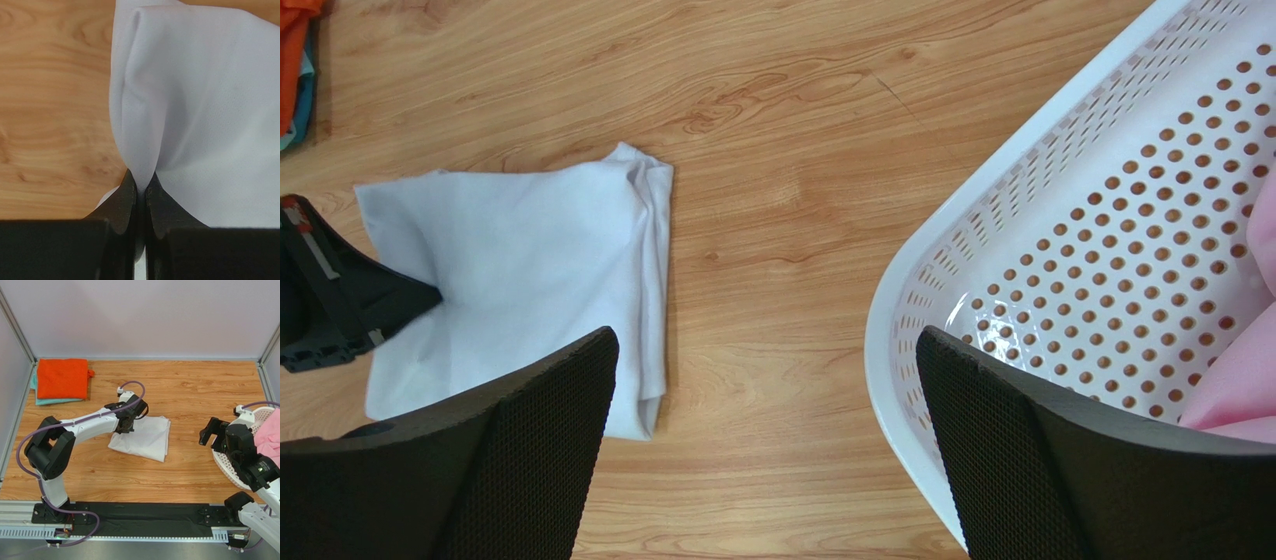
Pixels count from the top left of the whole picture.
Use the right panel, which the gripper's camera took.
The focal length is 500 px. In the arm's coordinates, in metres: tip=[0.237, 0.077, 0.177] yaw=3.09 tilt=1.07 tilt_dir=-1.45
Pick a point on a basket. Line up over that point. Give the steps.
Basket: at (1029, 210)
Where the gripper would land: (856, 348)
Offset right in the image ≈ 0.099 m
Offset up in the image ≈ 0.073 m
Image right, in the arm's axes = (cos(yaw), sin(yaw)) = (cos(3.09), sin(3.09)) = (-0.999, 0.052)
Image up, in the arm's axes = (-sin(yaw), cos(yaw)) = (-0.052, -0.999)
Move = offset right × image right + offset up × image up = 0.099 × (-0.999, 0.052) + 0.073 × (-0.052, -0.999) = (-0.103, -0.068) m
Goal = tip + move = (0.237, 0.077) + (-0.103, -0.068) = (0.134, 0.009) m
Length of the move = √((-0.103)² + (-0.068)²) = 0.123 m
Already lined up (within 0.02 m)? 0.123 ≥ 0.02, so no
